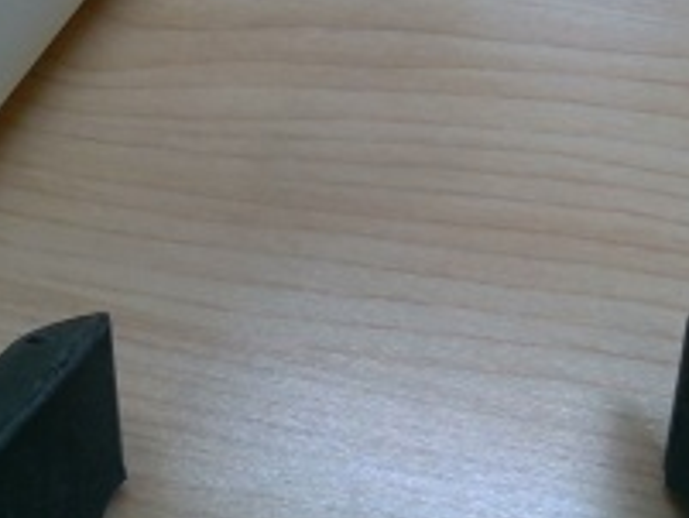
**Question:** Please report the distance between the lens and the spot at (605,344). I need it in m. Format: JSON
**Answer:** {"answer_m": 0.116}

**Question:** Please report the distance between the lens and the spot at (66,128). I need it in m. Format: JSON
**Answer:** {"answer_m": 0.140}

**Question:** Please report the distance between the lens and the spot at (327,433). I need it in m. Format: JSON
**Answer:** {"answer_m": 0.109}

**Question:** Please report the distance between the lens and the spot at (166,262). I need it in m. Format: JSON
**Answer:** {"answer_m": 0.125}

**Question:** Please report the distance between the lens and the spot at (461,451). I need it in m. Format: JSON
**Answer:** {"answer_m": 0.108}

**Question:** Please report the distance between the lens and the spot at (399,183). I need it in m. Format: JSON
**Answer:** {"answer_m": 0.132}

